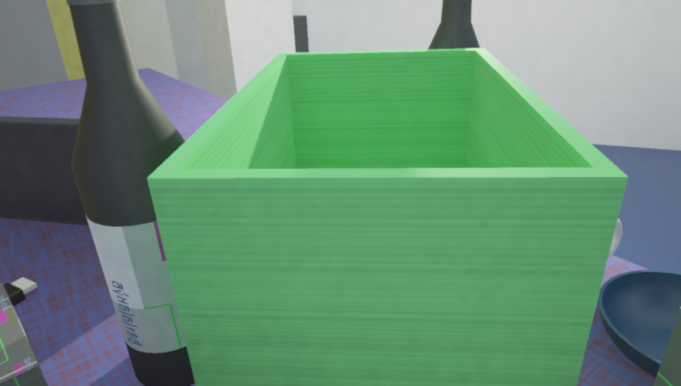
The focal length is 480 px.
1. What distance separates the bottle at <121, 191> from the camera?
~304 mm
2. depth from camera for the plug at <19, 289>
~485 mm
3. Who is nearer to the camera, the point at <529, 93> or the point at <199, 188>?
the point at <199, 188>
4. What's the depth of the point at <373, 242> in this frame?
~214 mm
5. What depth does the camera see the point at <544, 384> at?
~244 mm
